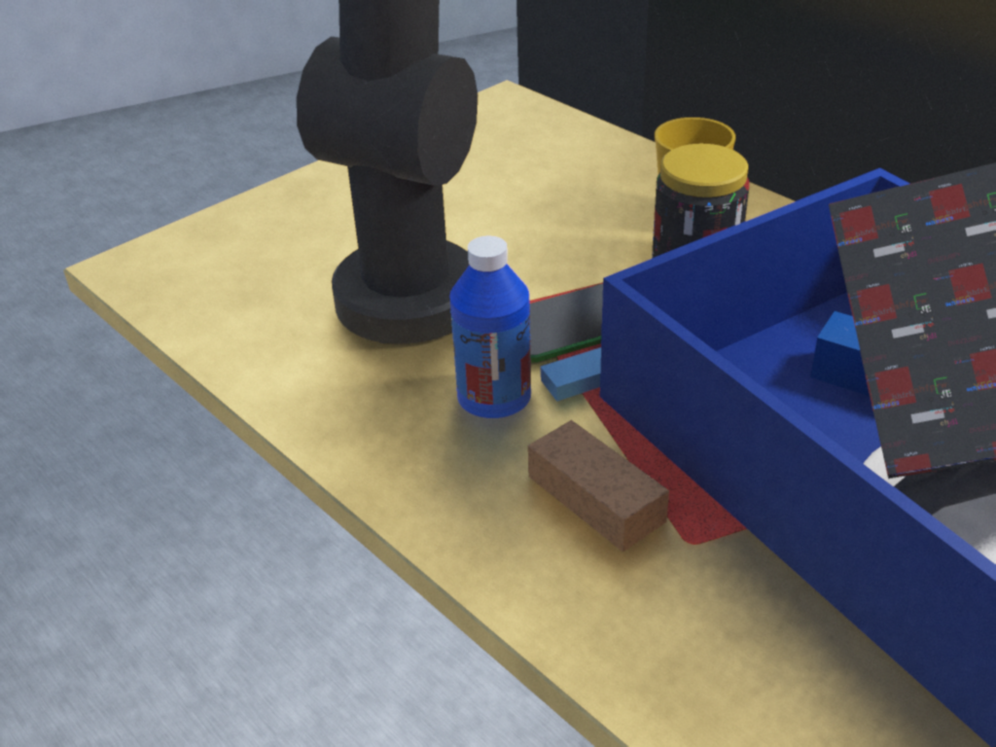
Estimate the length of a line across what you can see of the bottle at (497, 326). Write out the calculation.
Real size ≈ 6.1 cm
Opposite edges: (453, 328), (530, 326)
Size in pixels = sqrt((530 - 453)^2 + (328 - 326)^2) = 77 px
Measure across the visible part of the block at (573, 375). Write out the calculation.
Real size ≈ 4.9 cm
Opposite edges: (544, 385), (599, 367)
Size in pixels = sqrt((599 - 544)^2 + (385 - 367)^2) = 58 px
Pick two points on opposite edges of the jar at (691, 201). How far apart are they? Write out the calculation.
Real size ≈ 8.1 cm
Opposite edges: (656, 199), (746, 205)
Size in pixels = sqrt((746 - 656)^2 + (205 - 199)^2) = 90 px
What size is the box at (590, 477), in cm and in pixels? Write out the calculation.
Real size ≈ 11.0 cm
Opposite edges: (541, 437), (655, 529)
Size in pixels = sqrt((655 - 541)^2 + (529 - 437)^2) = 146 px
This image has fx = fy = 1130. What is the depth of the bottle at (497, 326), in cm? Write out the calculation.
Distance = focal length * real size / size in pixels = 1130 * 6.1 / 77 = 89.5 cm
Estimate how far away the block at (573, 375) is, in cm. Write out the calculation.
Distance = focal length * real size / size in pixels = 1130 * 4.9 / 58 = 95.5 cm
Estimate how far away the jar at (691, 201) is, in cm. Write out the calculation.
Distance = focal length * real size / size in pixels = 1130 * 8.1 / 90 = 101.7 cm
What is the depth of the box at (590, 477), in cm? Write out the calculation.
Distance = focal length * real size / size in pixels = 1130 * 11.0 / 146 = 85.1 cm
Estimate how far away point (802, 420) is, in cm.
73.6
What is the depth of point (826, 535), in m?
0.746
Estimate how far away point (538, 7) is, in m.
3.005
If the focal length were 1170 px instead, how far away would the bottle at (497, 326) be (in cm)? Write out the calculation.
Distance = focal length * real size / size in pixels = 1170 * 6.1 / 77 = 92.7 cm
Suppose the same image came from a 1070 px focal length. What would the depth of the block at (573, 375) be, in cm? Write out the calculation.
Distance = focal length * real size / size in pixels = 1070 * 4.9 / 58 = 90.4 cm
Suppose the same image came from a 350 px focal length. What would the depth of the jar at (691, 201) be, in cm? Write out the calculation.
Distance = focal length * real size / size in pixels = 350 * 8.1 / 90 = 31.5 cm
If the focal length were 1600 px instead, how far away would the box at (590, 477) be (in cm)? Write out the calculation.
Distance = focal length * real size / size in pixels = 1600 * 11.0 / 146 = 120.5 cm
